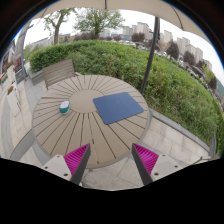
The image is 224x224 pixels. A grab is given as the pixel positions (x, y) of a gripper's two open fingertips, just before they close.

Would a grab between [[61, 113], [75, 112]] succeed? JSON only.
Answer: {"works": false, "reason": "slips"}

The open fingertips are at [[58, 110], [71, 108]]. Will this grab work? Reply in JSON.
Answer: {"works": true}

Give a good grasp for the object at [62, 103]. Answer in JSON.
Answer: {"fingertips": [[58, 108], [72, 108]]}

